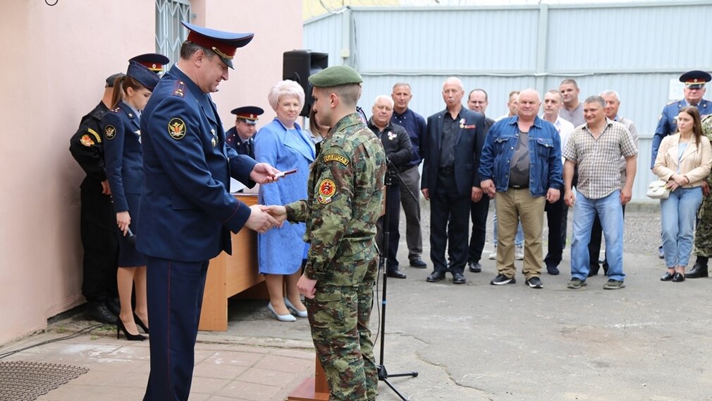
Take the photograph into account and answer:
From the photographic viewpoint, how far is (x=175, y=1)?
8.05m

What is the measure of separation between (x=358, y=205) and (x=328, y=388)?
4.49ft

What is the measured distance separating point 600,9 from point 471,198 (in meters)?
8.50

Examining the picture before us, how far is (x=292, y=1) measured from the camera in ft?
36.0

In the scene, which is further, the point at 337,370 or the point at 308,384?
the point at 308,384

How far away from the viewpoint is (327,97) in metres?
3.89

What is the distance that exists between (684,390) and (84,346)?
13.3 feet

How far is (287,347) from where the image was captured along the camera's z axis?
580 centimetres

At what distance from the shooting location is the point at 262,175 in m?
4.28

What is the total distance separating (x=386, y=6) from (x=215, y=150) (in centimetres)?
1299

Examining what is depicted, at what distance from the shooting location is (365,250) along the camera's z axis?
12.9 ft

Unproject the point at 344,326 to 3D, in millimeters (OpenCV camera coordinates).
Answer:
(-57, 617, 3893)

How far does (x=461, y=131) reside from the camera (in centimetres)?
855

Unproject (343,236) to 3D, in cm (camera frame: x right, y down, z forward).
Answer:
(-6, 17, 382)

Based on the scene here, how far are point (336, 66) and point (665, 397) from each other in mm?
2950

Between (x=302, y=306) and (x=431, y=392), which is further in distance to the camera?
(x=302, y=306)

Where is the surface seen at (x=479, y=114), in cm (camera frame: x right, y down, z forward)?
(136, -94, 871)

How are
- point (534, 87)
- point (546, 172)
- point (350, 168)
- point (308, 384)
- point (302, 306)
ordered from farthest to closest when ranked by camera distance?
point (534, 87) → point (546, 172) → point (302, 306) → point (308, 384) → point (350, 168)

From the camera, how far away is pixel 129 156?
5730 millimetres

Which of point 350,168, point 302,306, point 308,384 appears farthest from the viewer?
point 302,306

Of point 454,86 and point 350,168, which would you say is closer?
point 350,168

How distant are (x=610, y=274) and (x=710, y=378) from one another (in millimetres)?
3156

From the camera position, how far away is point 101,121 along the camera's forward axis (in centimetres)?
571
